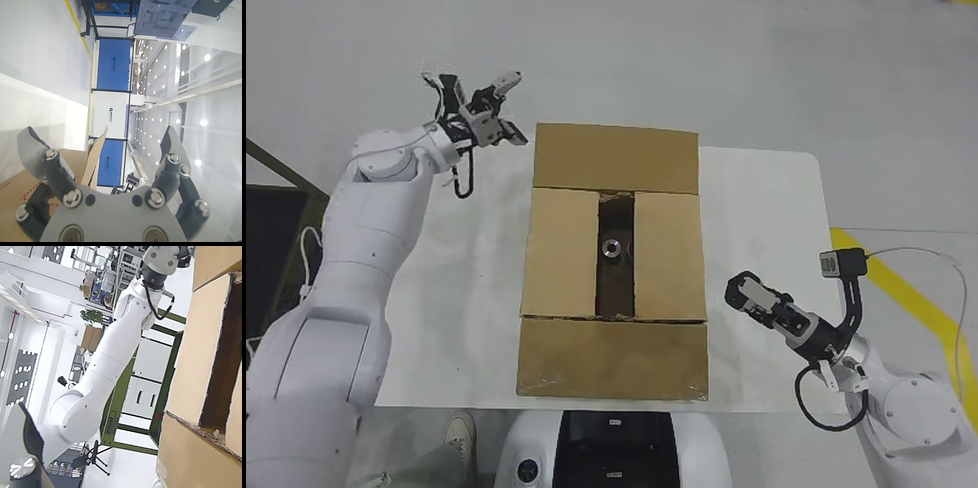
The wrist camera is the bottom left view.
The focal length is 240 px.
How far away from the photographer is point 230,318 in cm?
32.4

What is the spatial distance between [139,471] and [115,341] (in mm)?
2639

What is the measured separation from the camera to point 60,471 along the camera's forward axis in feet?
17.08

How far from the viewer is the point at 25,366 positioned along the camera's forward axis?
717.9 cm

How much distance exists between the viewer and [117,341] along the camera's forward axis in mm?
565

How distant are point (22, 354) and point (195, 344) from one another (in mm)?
7441

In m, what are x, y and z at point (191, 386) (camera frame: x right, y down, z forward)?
(0.107, 0.031, 0.360)

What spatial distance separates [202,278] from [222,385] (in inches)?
7.67

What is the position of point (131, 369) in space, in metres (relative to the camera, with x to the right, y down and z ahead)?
(0.037, 0.010, 1.032)

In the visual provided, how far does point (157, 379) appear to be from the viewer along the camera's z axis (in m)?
2.05

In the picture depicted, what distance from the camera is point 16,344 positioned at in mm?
7243

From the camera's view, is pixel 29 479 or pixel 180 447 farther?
pixel 180 447

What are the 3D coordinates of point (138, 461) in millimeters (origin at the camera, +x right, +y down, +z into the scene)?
(197, 1221, 2958)

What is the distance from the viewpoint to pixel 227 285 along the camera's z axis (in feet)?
1.04

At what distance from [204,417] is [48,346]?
7.10 metres

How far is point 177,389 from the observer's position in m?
0.41

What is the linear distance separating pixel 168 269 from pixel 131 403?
1.63 metres

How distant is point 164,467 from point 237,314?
0.899 feet

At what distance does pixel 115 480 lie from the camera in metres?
3.60
